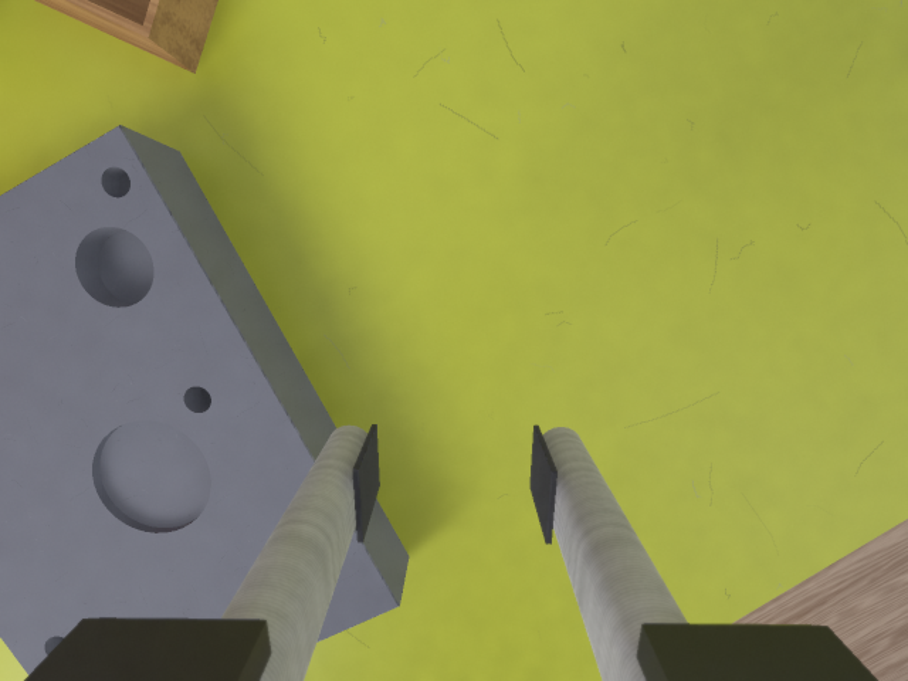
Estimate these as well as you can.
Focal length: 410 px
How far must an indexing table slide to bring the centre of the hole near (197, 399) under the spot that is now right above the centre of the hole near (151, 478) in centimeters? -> 3.7
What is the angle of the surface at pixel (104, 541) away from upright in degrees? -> 90
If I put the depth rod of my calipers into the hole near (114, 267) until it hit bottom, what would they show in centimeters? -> 0.9
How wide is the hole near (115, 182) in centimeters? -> 1.0
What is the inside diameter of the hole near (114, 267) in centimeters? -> 2.8
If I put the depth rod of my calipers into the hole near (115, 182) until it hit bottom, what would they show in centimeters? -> 0.7
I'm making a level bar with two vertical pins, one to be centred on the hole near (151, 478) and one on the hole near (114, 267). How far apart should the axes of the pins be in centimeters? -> 7.9
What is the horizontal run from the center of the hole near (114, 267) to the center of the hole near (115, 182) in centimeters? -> 2.9
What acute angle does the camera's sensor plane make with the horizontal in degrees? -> 9
